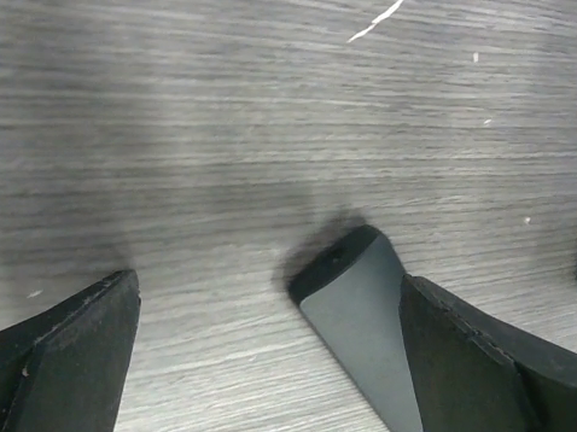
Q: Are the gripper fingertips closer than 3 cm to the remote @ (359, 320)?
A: no
